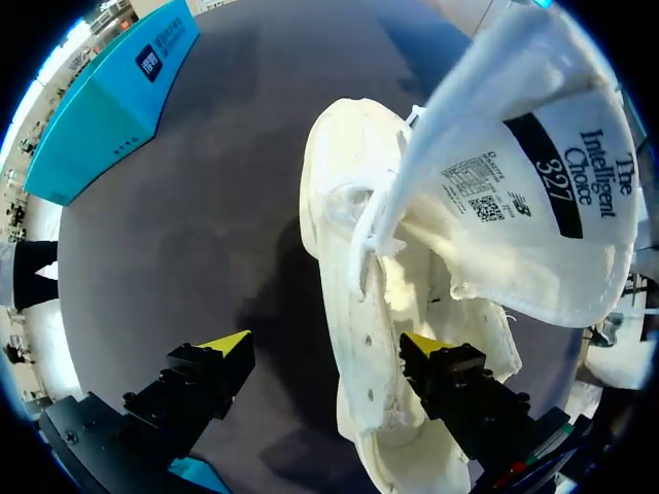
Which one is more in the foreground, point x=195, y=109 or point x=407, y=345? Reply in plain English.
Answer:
Of point x=195, y=109 and point x=407, y=345, the camera is closer to point x=407, y=345.
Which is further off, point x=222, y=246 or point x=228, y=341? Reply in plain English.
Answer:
Of point x=222, y=246 and point x=228, y=341, the more remote from the camera is point x=222, y=246.
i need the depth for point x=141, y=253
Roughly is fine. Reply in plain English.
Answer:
In camera coordinates, point x=141, y=253 has a depth of 17 cm.
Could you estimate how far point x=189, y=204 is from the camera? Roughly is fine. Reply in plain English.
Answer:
The depth of point x=189, y=204 is 17 cm.
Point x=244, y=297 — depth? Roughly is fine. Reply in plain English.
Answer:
Point x=244, y=297 appears at a camera distance of 16 cm.
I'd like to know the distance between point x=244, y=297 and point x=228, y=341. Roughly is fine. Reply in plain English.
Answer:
The segment joining point x=244, y=297 and point x=228, y=341 has a length of 8 cm.
